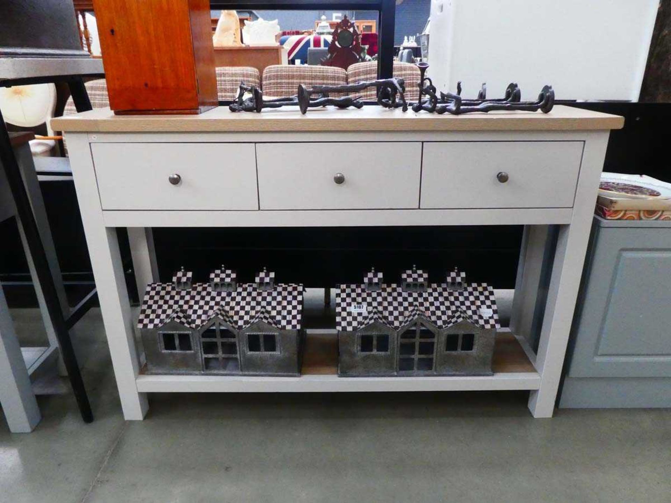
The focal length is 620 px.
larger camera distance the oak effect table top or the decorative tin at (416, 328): the decorative tin
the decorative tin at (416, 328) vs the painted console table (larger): the painted console table
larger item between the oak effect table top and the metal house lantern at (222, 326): the oak effect table top
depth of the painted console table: 1.28 metres
